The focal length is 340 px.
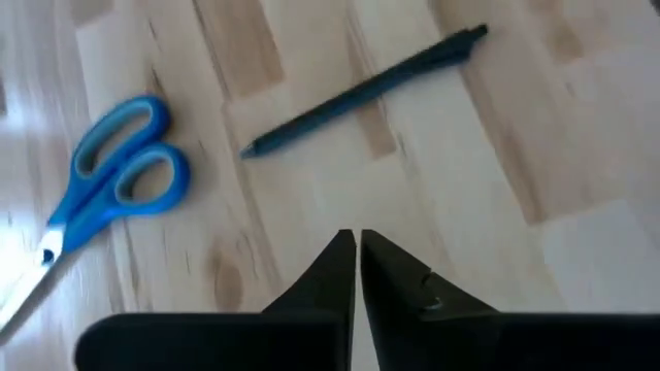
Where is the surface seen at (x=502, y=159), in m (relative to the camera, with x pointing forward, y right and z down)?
(0.165, 0.085, -0.015)

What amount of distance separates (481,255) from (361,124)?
0.090 metres

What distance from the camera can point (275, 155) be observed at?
0.187m

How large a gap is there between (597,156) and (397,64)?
106 mm

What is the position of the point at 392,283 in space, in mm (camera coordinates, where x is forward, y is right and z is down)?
(70, 13, 20)

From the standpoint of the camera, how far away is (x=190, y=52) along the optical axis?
0.686 ft

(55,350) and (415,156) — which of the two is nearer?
(415,156)

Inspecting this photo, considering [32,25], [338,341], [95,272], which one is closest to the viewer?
[338,341]

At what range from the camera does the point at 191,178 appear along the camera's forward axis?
0.640 ft

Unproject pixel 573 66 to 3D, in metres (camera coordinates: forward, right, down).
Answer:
(0.162, 0.118, -0.060)

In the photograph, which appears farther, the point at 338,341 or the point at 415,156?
the point at 415,156

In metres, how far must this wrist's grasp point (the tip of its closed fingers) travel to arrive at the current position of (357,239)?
0.055

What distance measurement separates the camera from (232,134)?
19.4cm

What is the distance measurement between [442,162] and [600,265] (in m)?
0.084

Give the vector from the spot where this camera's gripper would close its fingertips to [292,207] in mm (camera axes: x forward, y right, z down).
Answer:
(71, -32, -9)

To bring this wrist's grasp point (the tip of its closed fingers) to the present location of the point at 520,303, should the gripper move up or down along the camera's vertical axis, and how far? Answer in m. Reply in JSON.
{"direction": "down", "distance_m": 0.035}

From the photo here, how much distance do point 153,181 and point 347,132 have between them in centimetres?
11.9

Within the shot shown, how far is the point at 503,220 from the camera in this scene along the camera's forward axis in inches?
6.40

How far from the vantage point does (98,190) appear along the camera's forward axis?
19.7 cm

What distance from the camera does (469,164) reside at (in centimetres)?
16.8

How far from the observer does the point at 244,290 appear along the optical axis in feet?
0.586

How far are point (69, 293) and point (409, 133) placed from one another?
22.2 cm

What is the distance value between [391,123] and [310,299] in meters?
0.131

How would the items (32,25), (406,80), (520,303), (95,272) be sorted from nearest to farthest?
(520,303) < (406,80) < (95,272) < (32,25)

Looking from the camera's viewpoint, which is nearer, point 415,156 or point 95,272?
point 415,156

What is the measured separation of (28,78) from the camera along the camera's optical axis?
0.771 feet

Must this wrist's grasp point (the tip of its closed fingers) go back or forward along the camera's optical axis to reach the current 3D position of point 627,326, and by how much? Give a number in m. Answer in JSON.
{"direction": "back", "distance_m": 0.074}
